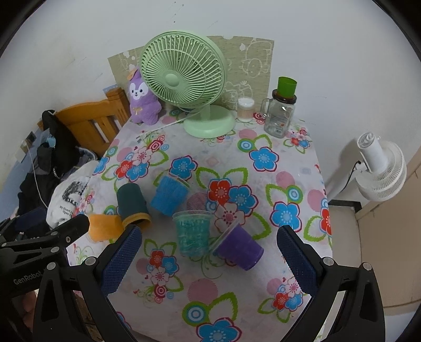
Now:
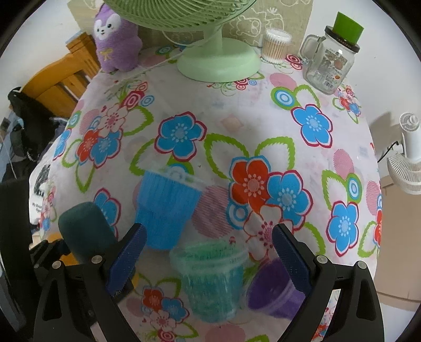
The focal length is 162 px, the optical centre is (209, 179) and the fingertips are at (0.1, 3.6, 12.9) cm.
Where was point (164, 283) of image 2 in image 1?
[165, 246]
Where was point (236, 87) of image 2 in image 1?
[217, 141]
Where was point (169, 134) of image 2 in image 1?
[177, 167]
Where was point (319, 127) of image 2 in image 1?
[267, 160]
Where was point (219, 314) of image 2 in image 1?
[194, 248]
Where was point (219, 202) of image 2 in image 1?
[201, 200]
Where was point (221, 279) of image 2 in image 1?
[196, 222]
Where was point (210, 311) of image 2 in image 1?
[190, 245]
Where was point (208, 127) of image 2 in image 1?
[198, 164]
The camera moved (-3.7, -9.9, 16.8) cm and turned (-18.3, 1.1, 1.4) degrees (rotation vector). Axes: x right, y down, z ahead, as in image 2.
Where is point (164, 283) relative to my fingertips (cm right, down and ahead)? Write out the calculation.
Same point in image 1: (165, 246)
Lens distortion: too large to triangulate
Depth ≈ 17.4 cm
Right of the camera ≈ -5.9 cm
Down from the camera ≈ 13.6 cm
From the fingertips = (right, down, depth) - fingertips = (-5.9, 13.6, 17.4) - (0.1, 3.6, 12.9) = (-6.0, 10.0, 4.5) cm
If I closed now, would that point be between the fingertips? no
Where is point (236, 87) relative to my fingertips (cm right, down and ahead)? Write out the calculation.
Same point in image 1: (217, 141)
Lens distortion: too large to triangulate
Depth ≈ 24.8 cm
Right of the camera ≈ 4.7 cm
Down from the camera ≈ -16.1 cm
From the fingertips = (right, down, depth) - fingertips = (4.7, -16.1, 24.8) - (0.1, 3.6, 12.9) = (4.6, -19.7, 11.9) cm
If I closed now, would that point be between the fingertips? no
